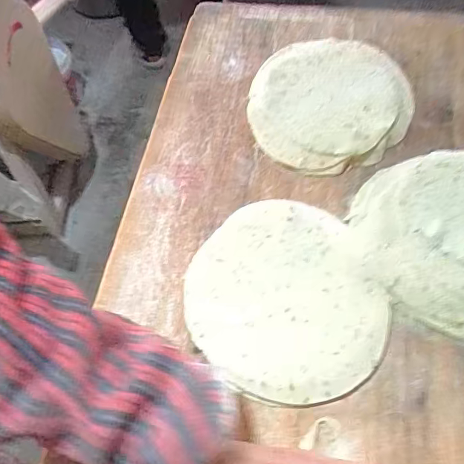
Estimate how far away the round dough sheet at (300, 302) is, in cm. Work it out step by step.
Edge pixels: (183, 302), (390, 302)
True span ~ 16.9 cm
Apparent span = 390 - 183 = 207 px
Focal length ~ 460 px
Distance = focal length * true span / apparent span = 460 * 16.9 / 207 = 37.6 cm
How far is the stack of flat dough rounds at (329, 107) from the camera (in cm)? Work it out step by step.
Edge pixels: (245, 108), (414, 108)
True span ~ 17.2 cm
Apparent span = 414 - 245 = 169 px
Distance = focal length * true span / apparent span = 460 * 17.2 / 169 = 46.8 cm
